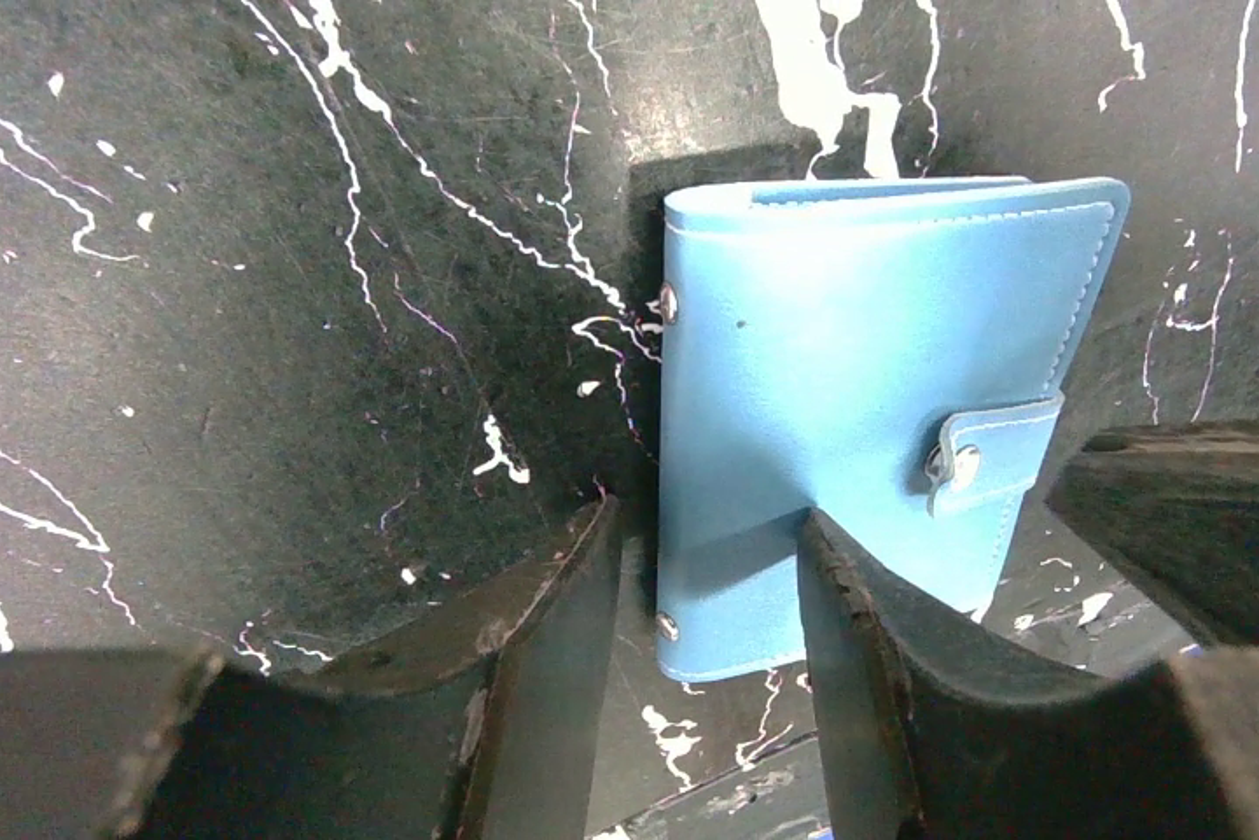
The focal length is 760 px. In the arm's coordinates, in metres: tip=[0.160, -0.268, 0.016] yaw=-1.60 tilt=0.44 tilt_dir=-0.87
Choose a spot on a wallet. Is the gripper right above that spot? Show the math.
Wallet: pixel (878, 301)
Spot straight below the gripper: (701, 517)
Offset right in the picture: about 0.027 m
Offset up in the picture: about 0.046 m
Picture right, in the arm's axes = (cos(yaw), sin(yaw)) = (cos(-1.60), sin(-1.60)) = (-0.029, -1.000)
Picture up, in the arm's axes = (-sin(yaw), cos(yaw)) = (1.000, -0.029)
Move = offset right * picture right + offset up * picture up = 0.027 * (-0.029, -1.000) + 0.046 * (1.000, -0.029) = (0.045, -0.028) m
Goal = tip + move = (0.160, -0.268) + (0.045, -0.028) = (0.205, -0.296) m
Distance to move = sqrt(0.045^2 + (-0.028)^2) = 0.053 m
Lined up (within 0.02 m)? 0.053 >= 0.02, so no
